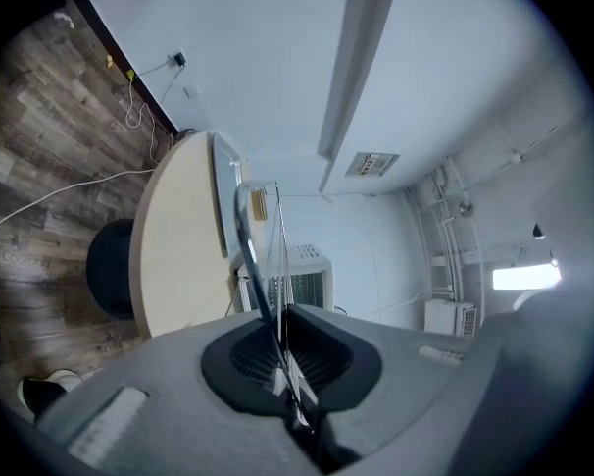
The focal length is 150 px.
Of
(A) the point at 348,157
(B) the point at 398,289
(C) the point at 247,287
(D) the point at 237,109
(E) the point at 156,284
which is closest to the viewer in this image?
(E) the point at 156,284

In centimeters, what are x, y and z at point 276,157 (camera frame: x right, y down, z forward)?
(-20.6, -85.4, 143.6)

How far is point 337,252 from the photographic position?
81.37 inches

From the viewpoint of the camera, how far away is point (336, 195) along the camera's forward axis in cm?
220.8

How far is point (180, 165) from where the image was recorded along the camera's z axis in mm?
190

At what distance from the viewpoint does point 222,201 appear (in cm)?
34.5

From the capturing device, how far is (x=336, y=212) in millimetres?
2163

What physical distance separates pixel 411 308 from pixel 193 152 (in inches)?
117.70

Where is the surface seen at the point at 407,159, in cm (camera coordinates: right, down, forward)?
(134.1, -92.8, 143.4)

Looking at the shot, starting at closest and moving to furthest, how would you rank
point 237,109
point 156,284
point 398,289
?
point 156,284, point 237,109, point 398,289

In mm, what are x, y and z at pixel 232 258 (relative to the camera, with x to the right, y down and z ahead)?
(-182, 60, 397)

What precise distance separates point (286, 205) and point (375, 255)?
5.014 ft

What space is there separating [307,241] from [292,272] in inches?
66.36

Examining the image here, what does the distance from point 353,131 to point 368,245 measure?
5.219ft

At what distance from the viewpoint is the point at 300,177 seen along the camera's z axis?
176.8cm

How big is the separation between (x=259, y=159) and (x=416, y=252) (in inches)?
106.79

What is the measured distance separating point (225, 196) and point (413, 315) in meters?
2.958

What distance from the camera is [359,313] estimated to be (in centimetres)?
193.5

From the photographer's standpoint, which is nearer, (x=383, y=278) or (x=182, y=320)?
(x=182, y=320)

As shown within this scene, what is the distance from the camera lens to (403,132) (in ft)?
3.404

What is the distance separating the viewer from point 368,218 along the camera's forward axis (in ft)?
7.193

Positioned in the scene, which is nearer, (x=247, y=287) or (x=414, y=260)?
(x=247, y=287)

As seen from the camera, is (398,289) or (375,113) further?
(398,289)
